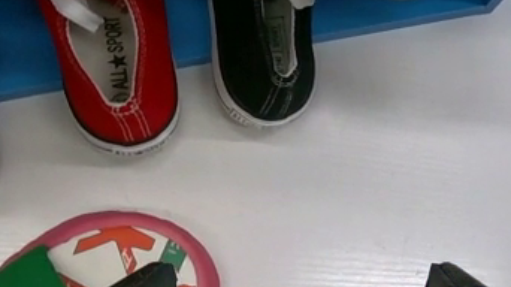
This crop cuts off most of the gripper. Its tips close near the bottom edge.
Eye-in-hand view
lateral gap from the gripper to the pink flip-flop at (88, 277) = 124 mm to the left.
lateral gap from the gripper to the black sneaker at (263, 29) = 28 mm to the left.
estimated depth of the black sneaker at (263, 29) = 336 mm.
the pink flip-flop at (88, 277) forward separation from the gripper tips along the gripper's axis = 93 mm.
